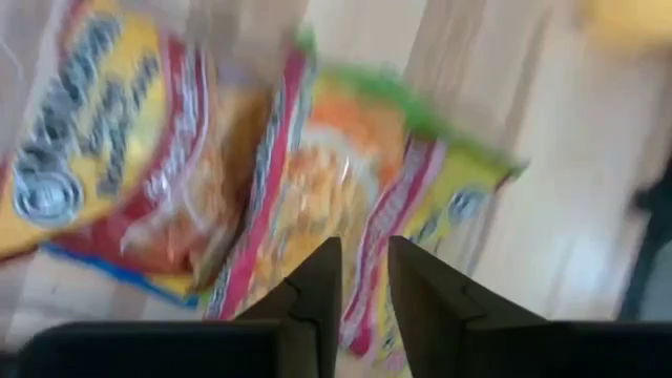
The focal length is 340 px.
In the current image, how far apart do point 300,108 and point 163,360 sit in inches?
4.80

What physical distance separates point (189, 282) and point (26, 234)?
66 mm

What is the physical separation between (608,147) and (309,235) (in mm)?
279

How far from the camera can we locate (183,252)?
0.15 m

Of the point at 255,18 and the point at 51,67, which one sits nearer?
the point at 51,67

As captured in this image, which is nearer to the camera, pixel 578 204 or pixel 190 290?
pixel 190 290

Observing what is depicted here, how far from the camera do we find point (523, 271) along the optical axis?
27.4 cm

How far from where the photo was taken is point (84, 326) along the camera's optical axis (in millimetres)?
35

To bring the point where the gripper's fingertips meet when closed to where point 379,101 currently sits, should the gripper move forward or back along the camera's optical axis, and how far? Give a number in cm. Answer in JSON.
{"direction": "forward", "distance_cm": 4.3}

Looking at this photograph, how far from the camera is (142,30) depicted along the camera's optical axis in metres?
0.16

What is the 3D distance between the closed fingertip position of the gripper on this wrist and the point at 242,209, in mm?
83

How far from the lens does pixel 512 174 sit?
0.898ft

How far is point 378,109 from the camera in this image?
5.92 inches

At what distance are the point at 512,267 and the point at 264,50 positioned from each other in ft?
0.86

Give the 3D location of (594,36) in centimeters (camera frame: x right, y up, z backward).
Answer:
(21.4, 13.0, -28.0)

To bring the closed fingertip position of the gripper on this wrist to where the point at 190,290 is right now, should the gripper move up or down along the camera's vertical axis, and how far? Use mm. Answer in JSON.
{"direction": "down", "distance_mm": 30}

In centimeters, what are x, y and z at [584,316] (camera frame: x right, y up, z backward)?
(20.3, -10.2, -27.7)

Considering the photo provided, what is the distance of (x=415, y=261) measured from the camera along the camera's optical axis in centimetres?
8.4

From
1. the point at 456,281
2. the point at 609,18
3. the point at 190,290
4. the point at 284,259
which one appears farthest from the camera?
the point at 609,18

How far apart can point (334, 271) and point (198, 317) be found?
8.55 inches

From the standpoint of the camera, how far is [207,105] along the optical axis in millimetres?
158

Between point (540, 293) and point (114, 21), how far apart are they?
1.101 ft

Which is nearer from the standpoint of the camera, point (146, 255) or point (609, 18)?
point (146, 255)

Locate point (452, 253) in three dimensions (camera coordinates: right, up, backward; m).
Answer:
(0.091, -0.049, -0.270)

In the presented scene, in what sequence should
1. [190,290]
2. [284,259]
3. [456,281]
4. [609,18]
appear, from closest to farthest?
[456,281], [284,259], [190,290], [609,18]

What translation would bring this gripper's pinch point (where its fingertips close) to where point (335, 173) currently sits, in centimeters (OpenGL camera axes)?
(-1.1, 2.7, -3.6)

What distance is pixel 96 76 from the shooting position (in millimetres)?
148
